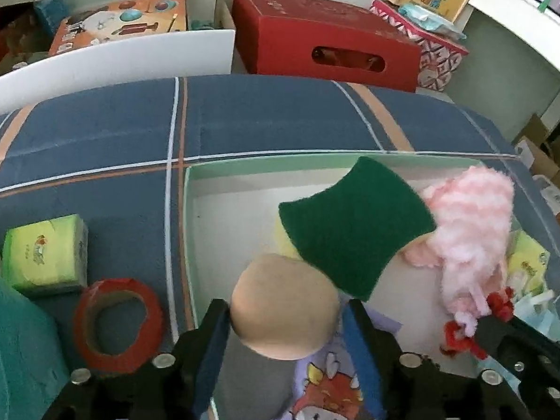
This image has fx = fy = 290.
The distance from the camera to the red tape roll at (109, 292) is 141 mm.
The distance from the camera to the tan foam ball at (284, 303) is 112 mm.
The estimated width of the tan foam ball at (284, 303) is 45 mm.
